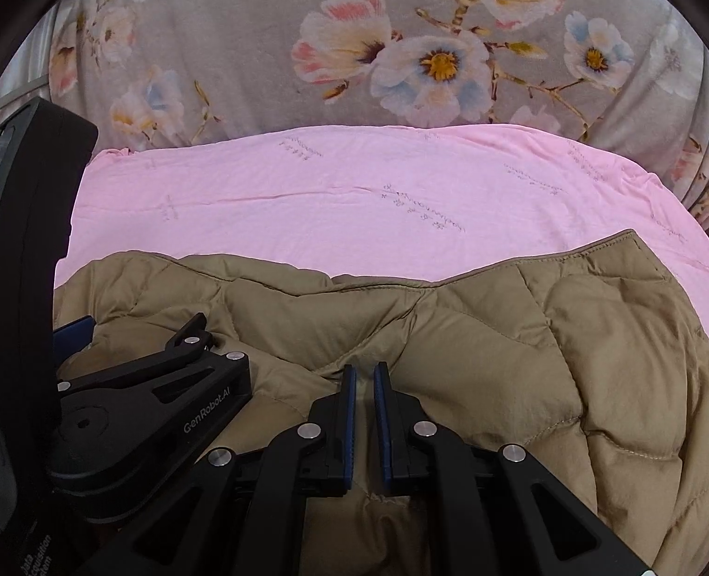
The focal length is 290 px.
Operator: Is the point at column 258, row 128 less than 110 cm from the camera?
Robot: Yes
Operator: Do you have the jacket in sight?
Robot: Yes
Operator: Locate any sheet and estimate the distance from the camera (centimetres).
Robot: column 361, row 224, 26.9 cm
